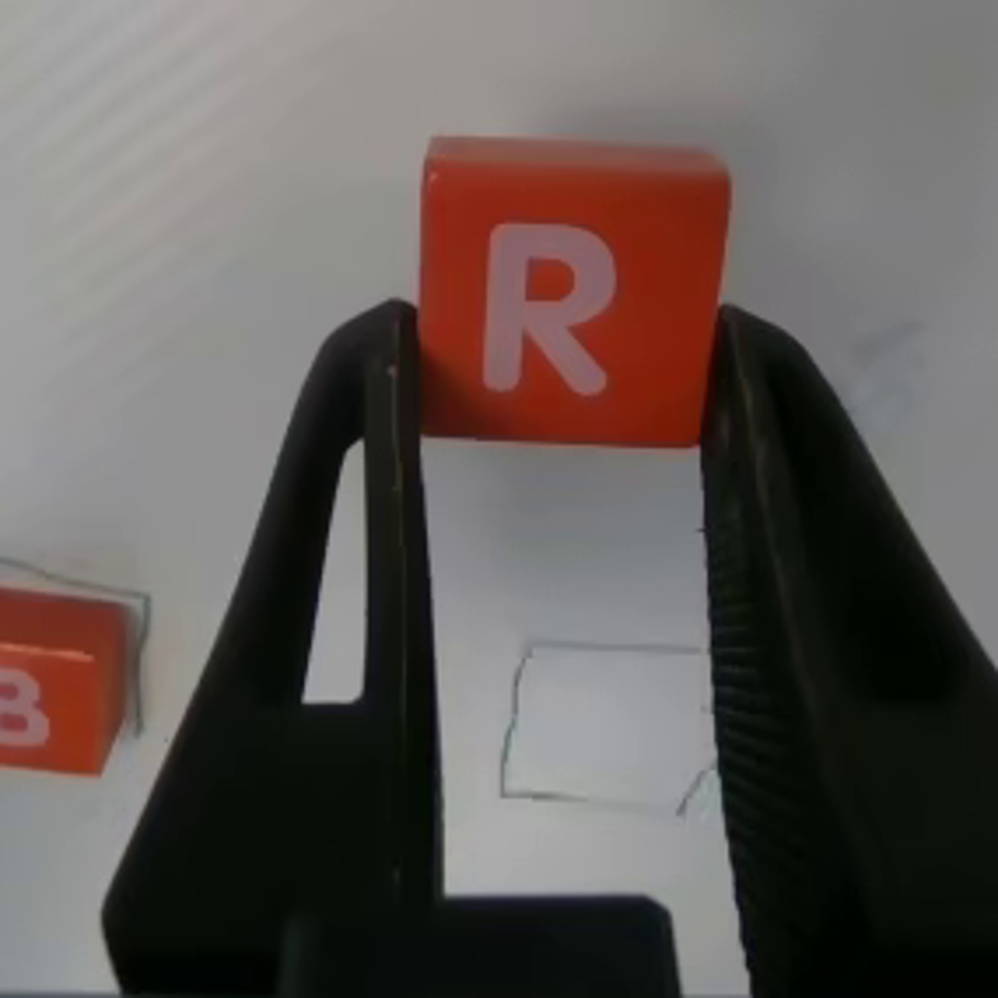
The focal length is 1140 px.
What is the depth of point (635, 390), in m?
0.116
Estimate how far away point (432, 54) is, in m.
0.162
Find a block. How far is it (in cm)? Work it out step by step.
Position in the image: (572, 229)
Opposite edges: (422, 285), (715, 298)
Apparent size = sqrt((715 - 422)**2 + (298 - 285)**2) = 293 px
Real size ~ 2.9 cm
Distance from the camera = focal length * real size / apparent size = 1140 * 2.9 / 293 = 11.3 cm
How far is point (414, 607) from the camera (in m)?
0.089
